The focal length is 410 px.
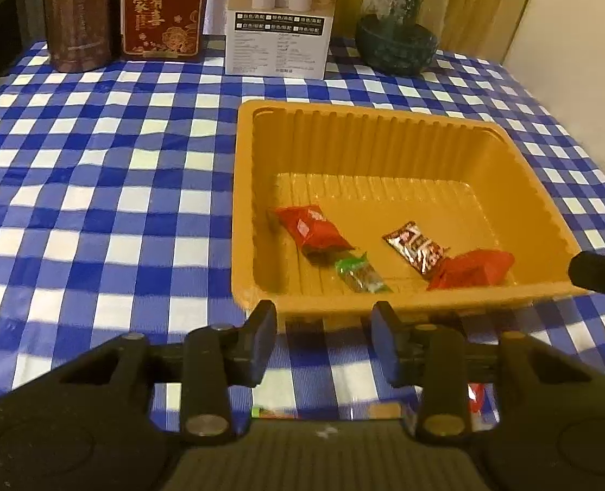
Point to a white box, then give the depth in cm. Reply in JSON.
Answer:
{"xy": [283, 4], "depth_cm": 41.7}

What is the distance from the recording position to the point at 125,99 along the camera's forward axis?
0.42m

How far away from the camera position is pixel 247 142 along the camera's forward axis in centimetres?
30.3

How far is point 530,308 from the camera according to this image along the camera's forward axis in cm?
31.3

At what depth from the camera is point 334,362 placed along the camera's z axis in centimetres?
26.7

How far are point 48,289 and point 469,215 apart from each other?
378 millimetres

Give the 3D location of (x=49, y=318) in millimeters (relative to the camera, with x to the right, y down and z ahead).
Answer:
(-180, 55, 246)

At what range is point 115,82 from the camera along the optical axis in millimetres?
439

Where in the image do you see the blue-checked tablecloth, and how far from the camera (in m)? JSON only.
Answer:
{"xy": [65, 204], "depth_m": 0.310}

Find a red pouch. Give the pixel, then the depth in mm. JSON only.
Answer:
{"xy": [163, 4], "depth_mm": 421}

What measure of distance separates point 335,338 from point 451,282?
0.320 ft

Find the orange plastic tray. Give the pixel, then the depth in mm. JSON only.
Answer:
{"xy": [538, 193], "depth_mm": 315}

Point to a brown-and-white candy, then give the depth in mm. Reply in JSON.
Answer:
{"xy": [416, 246], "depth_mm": 327}

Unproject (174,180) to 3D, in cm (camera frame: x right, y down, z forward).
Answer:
(-11.7, -5.7, 35.2)

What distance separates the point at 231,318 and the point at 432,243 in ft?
0.56

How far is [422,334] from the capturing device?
0.10 metres

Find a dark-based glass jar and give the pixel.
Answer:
(399, 17)

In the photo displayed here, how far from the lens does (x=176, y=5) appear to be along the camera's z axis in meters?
0.43

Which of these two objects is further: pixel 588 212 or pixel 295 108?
pixel 588 212

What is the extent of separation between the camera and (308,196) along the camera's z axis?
364mm

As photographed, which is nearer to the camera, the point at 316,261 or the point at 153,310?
the point at 153,310

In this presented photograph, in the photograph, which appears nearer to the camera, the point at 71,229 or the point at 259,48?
the point at 71,229

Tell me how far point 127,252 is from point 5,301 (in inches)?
4.31
